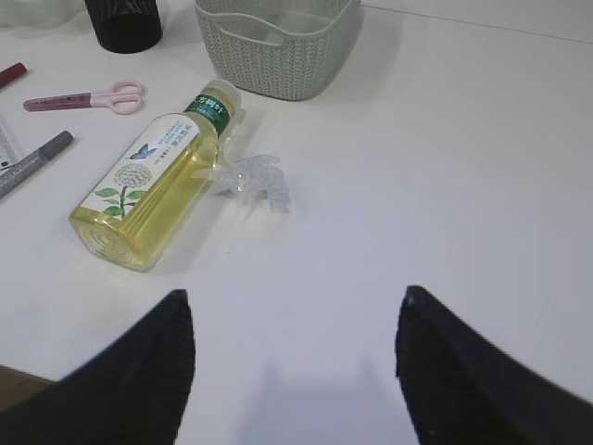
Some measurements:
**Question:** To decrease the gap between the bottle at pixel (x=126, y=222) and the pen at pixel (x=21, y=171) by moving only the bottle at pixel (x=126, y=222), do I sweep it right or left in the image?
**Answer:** left

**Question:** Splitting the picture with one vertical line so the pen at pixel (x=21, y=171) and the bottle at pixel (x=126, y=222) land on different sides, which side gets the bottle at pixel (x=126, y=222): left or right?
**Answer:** right

